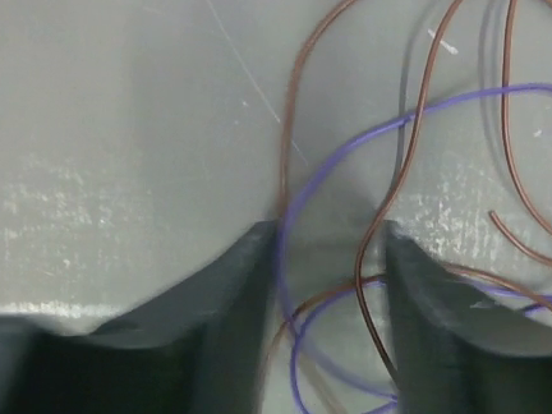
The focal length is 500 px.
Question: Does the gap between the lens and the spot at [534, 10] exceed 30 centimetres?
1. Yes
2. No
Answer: 2

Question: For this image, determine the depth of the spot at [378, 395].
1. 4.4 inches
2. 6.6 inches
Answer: 2

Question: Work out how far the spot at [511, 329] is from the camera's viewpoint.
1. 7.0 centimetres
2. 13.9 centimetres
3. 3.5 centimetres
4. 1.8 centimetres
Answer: 1

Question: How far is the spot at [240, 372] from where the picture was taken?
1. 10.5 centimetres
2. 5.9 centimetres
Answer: 1

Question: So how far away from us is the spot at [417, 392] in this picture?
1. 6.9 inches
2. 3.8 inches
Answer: 2

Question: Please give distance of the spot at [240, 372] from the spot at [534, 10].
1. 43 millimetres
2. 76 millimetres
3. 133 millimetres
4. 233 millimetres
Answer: 3

